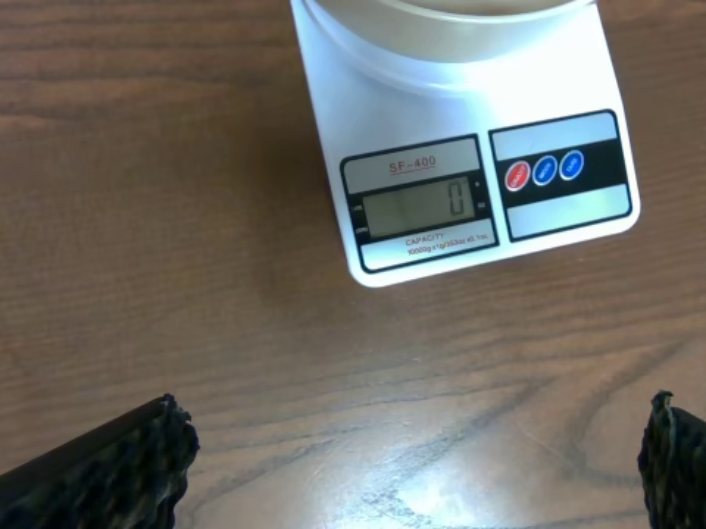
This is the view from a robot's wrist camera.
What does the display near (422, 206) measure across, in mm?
Approximately 19 mm

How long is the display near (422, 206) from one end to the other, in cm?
Approximately 5.1 cm

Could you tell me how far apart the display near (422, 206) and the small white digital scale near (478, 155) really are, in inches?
Approximately 1.5 in

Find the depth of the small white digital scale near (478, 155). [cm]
Approximately 23.0 cm

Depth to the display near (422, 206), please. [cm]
Approximately 22.6 cm

